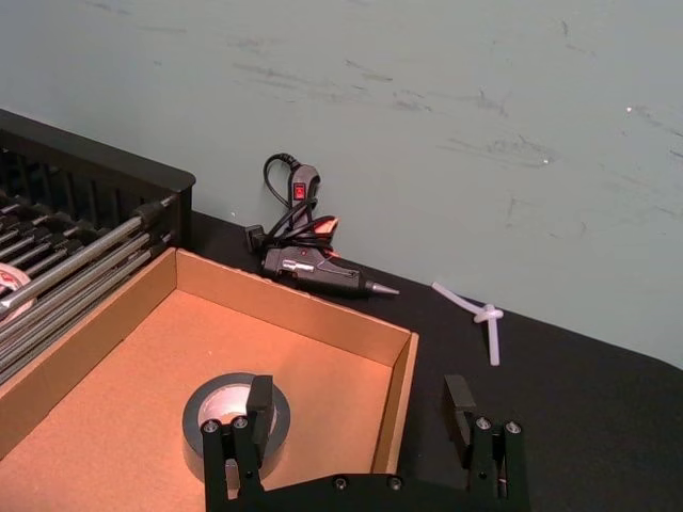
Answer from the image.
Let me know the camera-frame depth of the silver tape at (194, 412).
approximately 23.2 cm
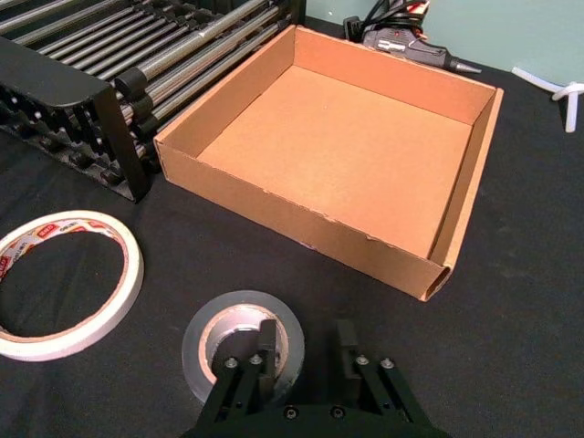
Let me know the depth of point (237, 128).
approximately 30.6 cm
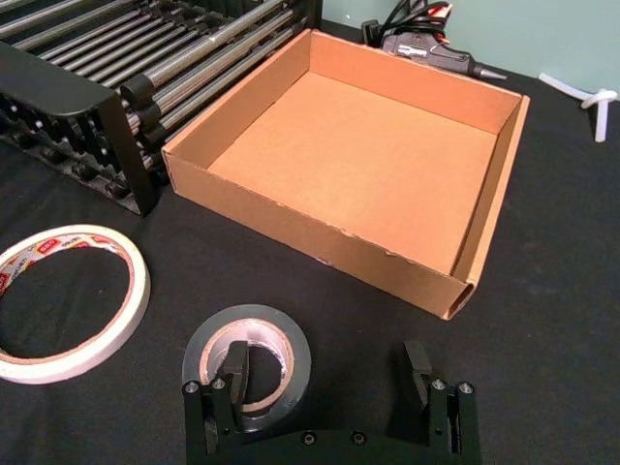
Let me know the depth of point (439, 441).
approximately 14.0 cm
